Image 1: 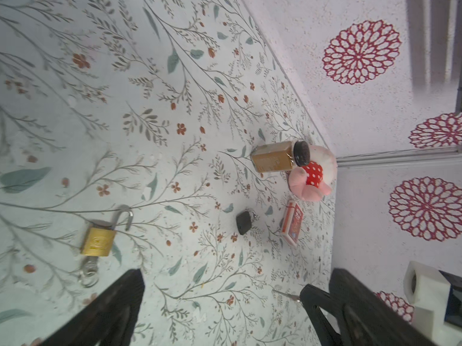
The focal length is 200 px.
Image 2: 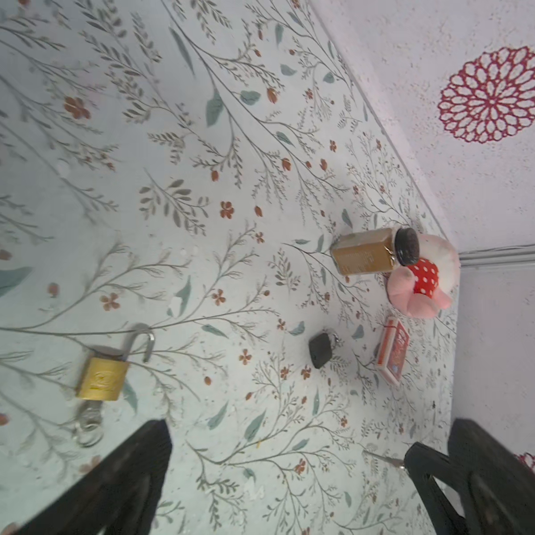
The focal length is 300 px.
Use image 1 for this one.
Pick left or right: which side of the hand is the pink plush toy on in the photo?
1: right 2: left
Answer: 1
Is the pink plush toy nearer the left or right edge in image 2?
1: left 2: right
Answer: 2
